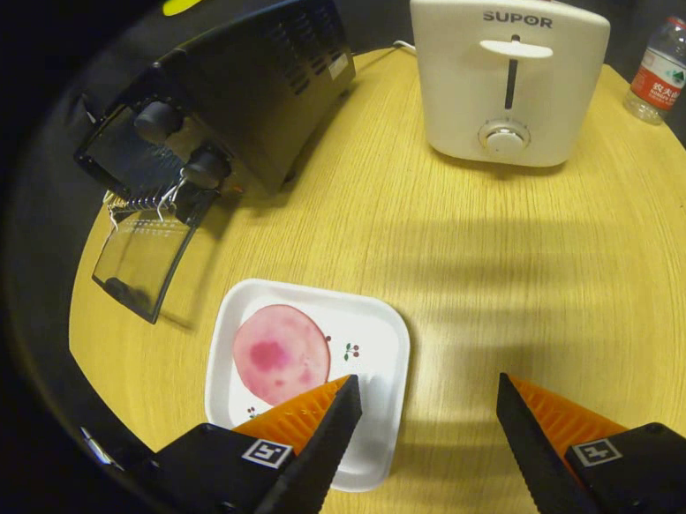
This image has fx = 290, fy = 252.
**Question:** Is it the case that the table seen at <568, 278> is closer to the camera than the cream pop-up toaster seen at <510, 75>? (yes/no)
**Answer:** no

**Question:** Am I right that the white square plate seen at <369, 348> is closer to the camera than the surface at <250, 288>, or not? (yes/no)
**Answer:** yes

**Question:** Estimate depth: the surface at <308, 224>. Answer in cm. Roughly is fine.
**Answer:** approximately 25 cm

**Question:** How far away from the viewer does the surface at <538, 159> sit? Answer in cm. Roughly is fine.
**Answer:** approximately 17 cm

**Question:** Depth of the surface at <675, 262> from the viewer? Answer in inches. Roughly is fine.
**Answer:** approximately 4 in

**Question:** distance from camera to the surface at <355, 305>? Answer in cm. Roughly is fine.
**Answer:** approximately 19 cm

